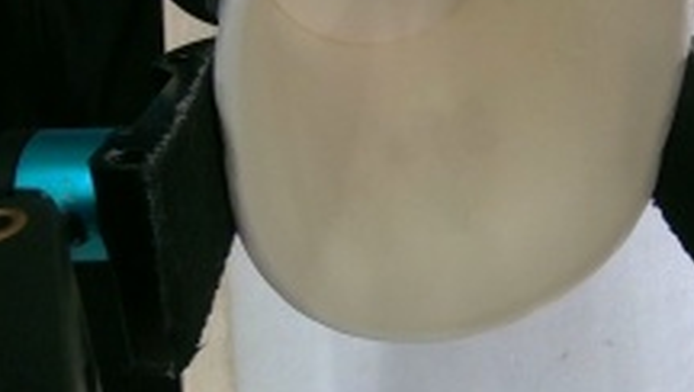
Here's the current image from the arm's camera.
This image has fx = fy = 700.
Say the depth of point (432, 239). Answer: 111 millimetres from the camera.
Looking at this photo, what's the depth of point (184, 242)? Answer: 82 millimetres from the camera.
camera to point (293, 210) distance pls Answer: 103 millimetres from the camera.
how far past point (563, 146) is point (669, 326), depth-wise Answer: It's 101 millimetres deeper.
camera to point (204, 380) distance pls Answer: Somewhere near 210 millimetres.
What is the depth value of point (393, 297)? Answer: That's 105 millimetres.
